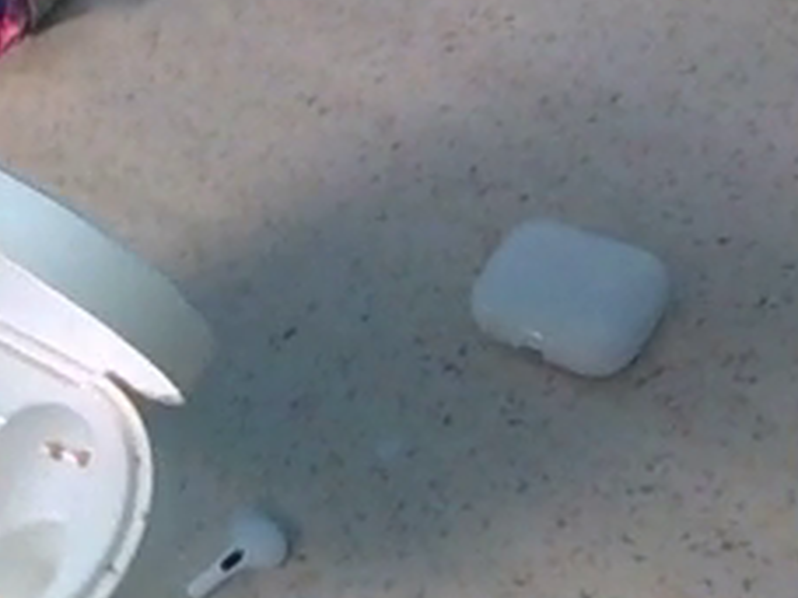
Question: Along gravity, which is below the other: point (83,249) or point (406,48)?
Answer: Point (406,48).

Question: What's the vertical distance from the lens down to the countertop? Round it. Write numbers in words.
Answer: Fourteen inches.

